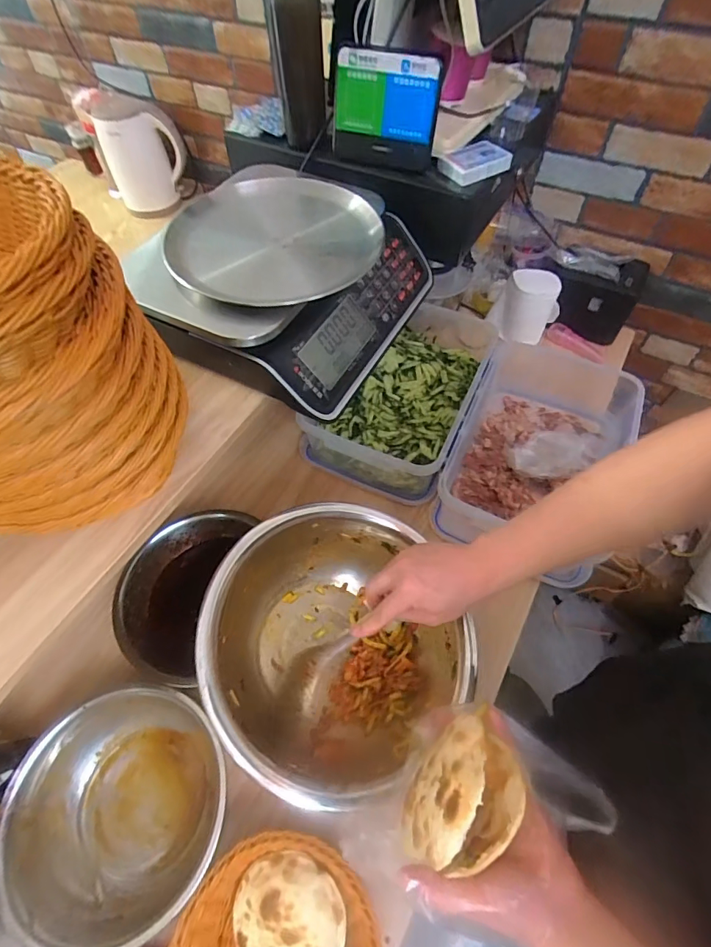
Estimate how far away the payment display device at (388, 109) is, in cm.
58.0
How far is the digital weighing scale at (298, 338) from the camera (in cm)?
55.9
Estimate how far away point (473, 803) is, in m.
0.310
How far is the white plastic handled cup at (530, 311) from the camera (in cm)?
90.0
